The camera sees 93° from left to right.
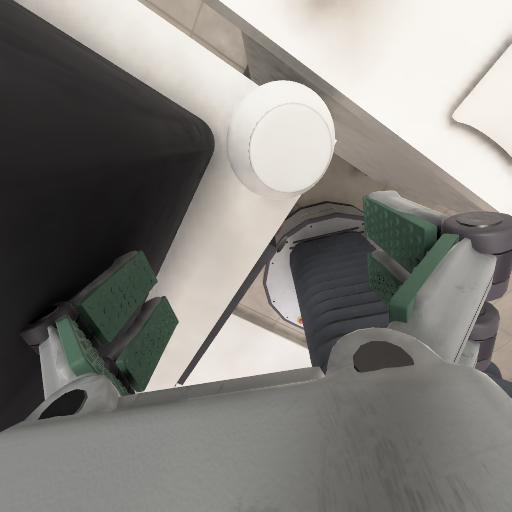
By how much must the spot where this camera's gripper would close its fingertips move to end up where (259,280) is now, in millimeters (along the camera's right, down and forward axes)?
(19, 131, 1212)

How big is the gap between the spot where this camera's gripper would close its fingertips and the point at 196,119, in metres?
0.168

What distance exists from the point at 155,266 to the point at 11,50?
0.736 ft

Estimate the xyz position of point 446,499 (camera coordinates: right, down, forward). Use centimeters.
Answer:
(1.7, 2.2, 2.1)

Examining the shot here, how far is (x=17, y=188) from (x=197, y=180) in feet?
0.700

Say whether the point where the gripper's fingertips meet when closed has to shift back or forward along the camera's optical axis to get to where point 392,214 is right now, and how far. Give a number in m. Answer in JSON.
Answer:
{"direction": "back", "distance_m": 0.042}

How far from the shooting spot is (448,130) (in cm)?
24.7

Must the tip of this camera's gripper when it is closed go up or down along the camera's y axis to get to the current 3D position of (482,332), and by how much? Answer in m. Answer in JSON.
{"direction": "down", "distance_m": 0.017}

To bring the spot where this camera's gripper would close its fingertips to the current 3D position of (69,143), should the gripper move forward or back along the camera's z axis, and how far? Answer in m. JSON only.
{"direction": "back", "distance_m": 0.065}

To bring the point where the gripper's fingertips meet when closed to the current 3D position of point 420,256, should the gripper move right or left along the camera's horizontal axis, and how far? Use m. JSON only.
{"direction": "right", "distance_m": 0.051}

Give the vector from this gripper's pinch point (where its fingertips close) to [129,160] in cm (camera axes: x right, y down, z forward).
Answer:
(-5.1, -4.4, -3.5)

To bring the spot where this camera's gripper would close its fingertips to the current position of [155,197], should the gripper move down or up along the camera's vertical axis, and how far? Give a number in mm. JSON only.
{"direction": "up", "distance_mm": 41}

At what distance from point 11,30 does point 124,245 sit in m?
0.095

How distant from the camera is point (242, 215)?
299 millimetres

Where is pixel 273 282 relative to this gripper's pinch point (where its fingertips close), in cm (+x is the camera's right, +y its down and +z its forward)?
(7.5, 10.9, 91.0)

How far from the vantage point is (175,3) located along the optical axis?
0.840 metres

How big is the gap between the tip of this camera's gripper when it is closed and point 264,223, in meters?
0.180

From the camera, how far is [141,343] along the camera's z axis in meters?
0.110

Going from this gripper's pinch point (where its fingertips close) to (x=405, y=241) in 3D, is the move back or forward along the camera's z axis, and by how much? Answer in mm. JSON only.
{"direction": "back", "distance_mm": 47}

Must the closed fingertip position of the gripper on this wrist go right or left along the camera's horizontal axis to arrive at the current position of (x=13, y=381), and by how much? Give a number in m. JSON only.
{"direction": "left", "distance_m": 0.092}
